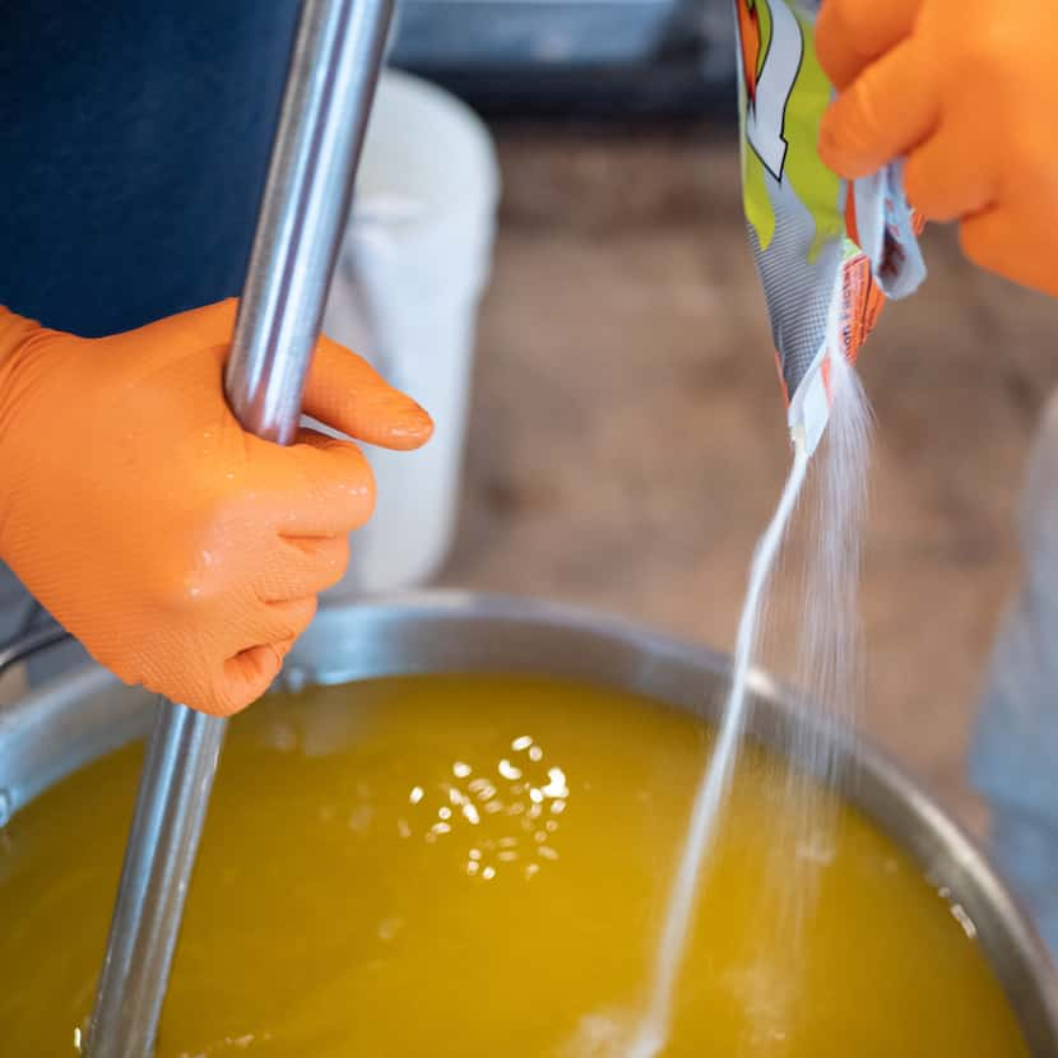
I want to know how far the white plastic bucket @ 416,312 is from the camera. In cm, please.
about 149.9 centimeters

